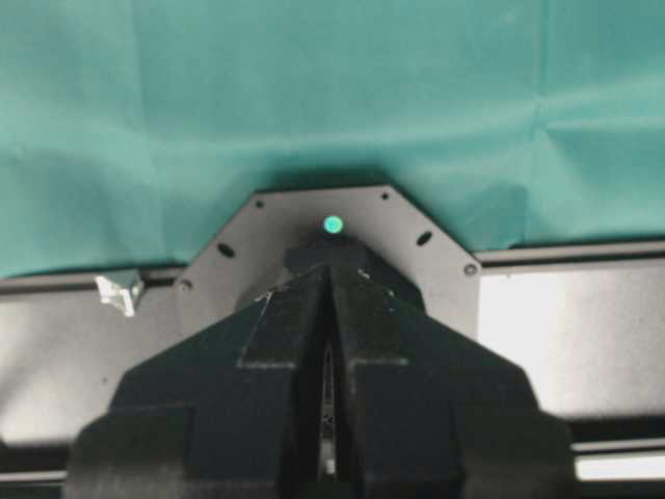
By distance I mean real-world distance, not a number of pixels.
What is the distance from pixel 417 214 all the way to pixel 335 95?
8.9 cm

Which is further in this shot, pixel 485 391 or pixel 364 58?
pixel 364 58

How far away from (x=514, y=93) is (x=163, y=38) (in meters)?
0.208

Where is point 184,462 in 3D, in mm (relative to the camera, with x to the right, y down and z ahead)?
(-17, 24, 78)

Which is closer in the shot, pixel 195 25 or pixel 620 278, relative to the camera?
pixel 195 25

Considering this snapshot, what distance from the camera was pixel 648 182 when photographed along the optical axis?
42.5 centimetres

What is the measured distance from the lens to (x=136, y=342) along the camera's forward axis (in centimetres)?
46.9

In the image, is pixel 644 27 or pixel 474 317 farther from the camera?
pixel 474 317

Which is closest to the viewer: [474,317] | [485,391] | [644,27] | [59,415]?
[485,391]

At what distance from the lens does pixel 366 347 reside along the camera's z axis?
0.328ft

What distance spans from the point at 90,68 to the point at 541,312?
330 millimetres

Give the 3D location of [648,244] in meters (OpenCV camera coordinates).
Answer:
(0.209, -0.009, 0.440)

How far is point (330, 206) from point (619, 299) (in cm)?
21.2

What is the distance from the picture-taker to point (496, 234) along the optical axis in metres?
0.440

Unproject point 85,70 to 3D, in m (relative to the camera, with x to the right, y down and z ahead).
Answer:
(-0.143, -0.111, 0.400)

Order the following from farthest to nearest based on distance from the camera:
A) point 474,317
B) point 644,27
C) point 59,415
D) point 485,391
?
point 59,415 > point 474,317 > point 644,27 > point 485,391

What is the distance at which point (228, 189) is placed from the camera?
1.402 feet

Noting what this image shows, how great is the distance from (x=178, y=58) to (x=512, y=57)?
0.195 metres

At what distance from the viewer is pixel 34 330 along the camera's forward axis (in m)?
0.471

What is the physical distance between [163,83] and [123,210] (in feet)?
0.286

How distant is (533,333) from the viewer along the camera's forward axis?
47.1cm

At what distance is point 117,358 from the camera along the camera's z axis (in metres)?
0.476

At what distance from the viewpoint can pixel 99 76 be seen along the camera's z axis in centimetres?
40.1
